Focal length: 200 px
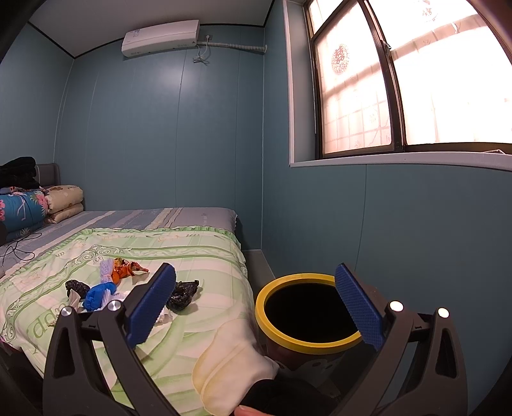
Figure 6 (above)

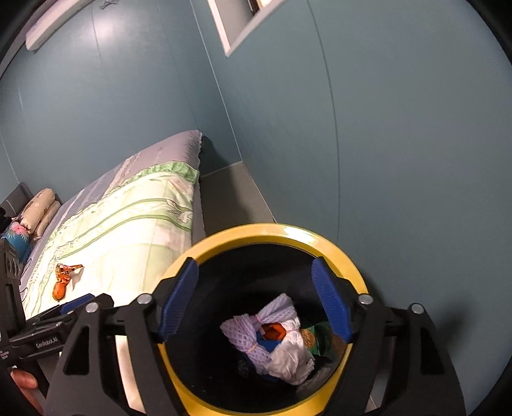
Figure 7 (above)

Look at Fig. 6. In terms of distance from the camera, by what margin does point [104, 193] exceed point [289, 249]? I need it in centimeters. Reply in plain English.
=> 54.2 centimeters behind.
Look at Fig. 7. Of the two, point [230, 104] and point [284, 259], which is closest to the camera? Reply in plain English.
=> The nearer one is point [284, 259].
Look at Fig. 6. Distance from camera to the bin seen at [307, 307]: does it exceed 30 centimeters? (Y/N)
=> Y.
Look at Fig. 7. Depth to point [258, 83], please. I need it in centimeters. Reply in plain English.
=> It's roughly 45.7 centimeters from the lens.
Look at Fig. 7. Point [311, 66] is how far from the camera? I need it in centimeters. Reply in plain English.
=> I'd estimate 20.9 centimeters.
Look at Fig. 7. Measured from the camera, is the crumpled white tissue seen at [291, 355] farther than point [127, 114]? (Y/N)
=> N.
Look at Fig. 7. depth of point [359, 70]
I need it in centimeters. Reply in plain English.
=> I'd say 13.7 centimeters.
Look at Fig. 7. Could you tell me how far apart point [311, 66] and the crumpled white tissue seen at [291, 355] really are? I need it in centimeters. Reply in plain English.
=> Best guess: 44.7 centimeters.
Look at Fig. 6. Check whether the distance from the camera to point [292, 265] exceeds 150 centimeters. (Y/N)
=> N.
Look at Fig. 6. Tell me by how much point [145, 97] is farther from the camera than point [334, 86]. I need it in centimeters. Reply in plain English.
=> 74.3 centimeters farther.
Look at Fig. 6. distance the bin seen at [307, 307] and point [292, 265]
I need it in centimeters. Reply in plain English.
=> The distance is about 62.3 centimeters.
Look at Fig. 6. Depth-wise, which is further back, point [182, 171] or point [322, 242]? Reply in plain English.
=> Point [182, 171] is the more distant one.
